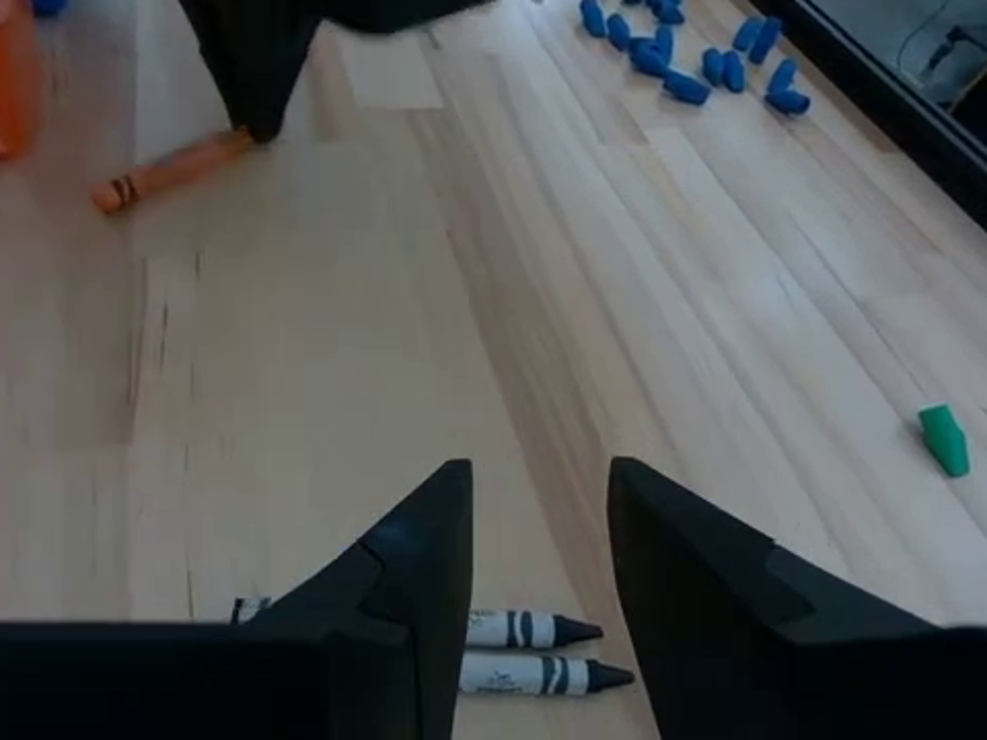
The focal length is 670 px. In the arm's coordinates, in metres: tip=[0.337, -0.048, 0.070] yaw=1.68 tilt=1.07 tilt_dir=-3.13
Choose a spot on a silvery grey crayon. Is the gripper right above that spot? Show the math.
Silvery grey crayon: pixel (494, 675)
Where the gripper would land: (466, 643)
Offset right in the picture ≈ 0.006 m
Offset up in the picture ≈ -0.008 m
Picture right, in the arm's axes = (cos(yaw), sin(yaw)) = (cos(1.68), sin(1.68)) = (-0.109, 0.994)
Picture up, in the arm's axes = (-sin(yaw), cos(yaw)) = (-0.994, -0.109)
Move = offset right × picture right + offset up × picture up = 0.006 × (-0.109, 0.994) + (-0.008) × (-0.994, -0.109) = (0.007, 0.007) m
Target = tip + move = (0.337, -0.048) + (0.007, 0.007) = (0.344, -0.041) m
Length of the move = √(0.007² + 0.007²) = 0.010 m
Lined up (within 0.02 m)? 0.010 < 0.02, so yes
